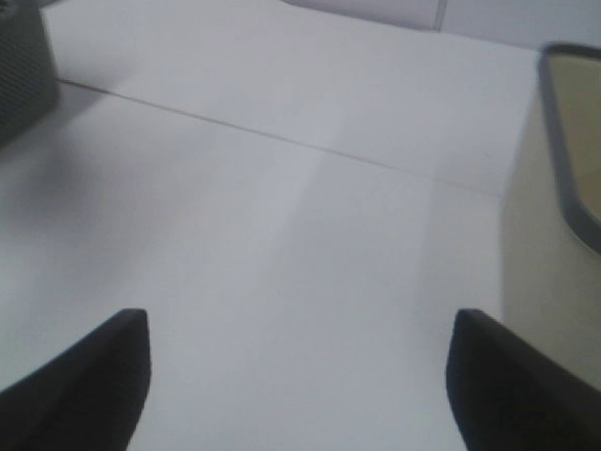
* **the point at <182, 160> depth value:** 45 cm.
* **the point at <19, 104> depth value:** 45 cm.
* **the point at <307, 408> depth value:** 28 cm.
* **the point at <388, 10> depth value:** 68 cm.
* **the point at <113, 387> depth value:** 10 cm.
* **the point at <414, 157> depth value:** 47 cm.
